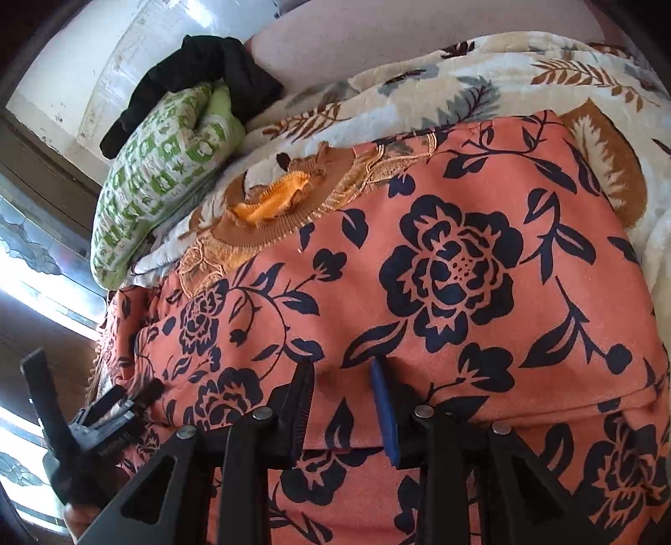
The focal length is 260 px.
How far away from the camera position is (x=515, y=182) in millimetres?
101

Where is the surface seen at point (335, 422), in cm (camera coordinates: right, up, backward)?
(-0.2, -5.7, -10.5)

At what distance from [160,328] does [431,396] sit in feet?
0.874

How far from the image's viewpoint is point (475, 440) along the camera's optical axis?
63 millimetres

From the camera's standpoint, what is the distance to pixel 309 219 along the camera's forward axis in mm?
186

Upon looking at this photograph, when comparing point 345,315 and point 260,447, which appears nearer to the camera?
point 260,447

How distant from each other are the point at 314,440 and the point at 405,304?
0.076 meters

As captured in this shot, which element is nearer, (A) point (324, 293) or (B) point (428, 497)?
(B) point (428, 497)

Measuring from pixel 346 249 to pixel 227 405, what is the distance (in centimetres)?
11.8

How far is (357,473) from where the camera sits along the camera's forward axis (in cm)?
9.0

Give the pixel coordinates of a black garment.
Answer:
[201,76]

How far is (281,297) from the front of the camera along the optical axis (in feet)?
0.505

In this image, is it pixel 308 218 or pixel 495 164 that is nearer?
pixel 495 164

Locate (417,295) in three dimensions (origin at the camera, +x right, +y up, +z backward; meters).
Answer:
(0.036, 0.000, -0.116)

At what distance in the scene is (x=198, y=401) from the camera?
0.142 metres

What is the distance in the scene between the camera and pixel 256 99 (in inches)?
12.09

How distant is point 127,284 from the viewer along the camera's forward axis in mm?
467

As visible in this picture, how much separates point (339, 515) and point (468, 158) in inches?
7.86
